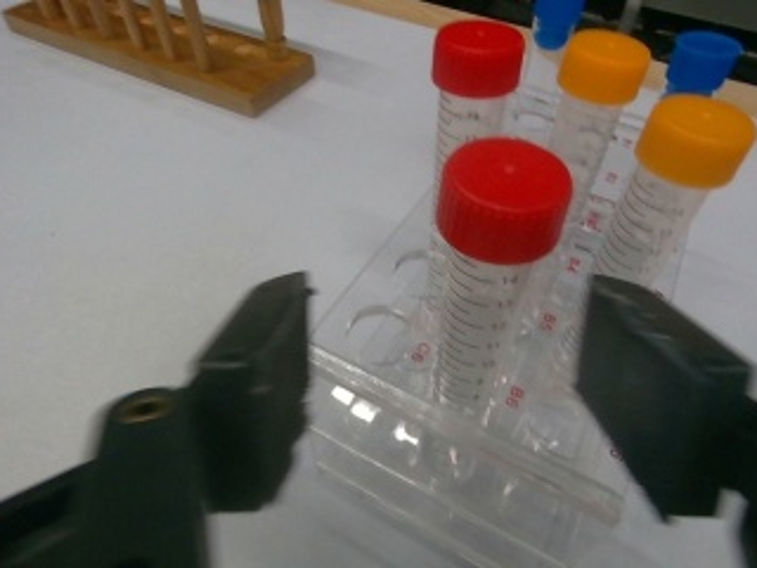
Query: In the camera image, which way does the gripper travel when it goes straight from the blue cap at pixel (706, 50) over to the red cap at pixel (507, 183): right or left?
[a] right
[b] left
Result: [b]
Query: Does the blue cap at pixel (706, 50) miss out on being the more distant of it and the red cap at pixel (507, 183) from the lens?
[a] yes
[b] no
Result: [b]
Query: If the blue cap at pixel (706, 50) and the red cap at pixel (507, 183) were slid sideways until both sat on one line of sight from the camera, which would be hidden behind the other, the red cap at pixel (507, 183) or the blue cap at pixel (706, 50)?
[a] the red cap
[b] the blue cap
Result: [b]
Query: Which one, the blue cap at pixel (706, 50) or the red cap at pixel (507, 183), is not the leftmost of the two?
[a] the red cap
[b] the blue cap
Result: [b]
